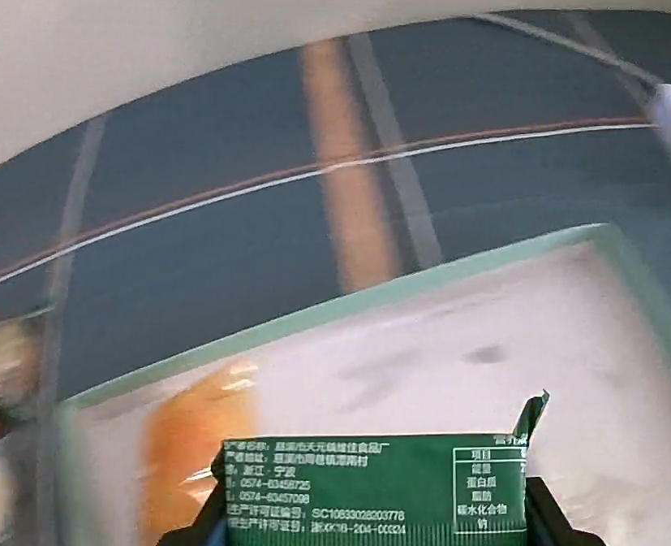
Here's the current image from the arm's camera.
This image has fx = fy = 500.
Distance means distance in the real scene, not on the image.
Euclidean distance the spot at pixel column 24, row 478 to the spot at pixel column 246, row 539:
22.7cm.
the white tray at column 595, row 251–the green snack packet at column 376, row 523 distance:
20.2cm.
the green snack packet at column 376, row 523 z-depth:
8.5cm.
